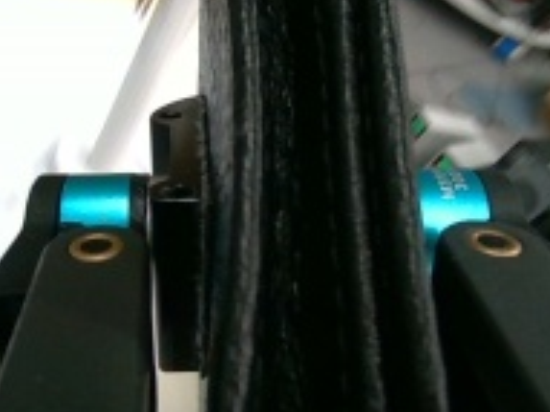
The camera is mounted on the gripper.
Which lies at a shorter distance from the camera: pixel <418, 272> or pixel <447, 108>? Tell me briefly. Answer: pixel <418, 272>
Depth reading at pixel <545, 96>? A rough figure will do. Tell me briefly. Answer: I'd estimate 261 centimeters.
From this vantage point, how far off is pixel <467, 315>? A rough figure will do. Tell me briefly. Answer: Roughly 7 centimeters.
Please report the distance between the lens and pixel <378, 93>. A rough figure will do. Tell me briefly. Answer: 7 centimeters from the camera.
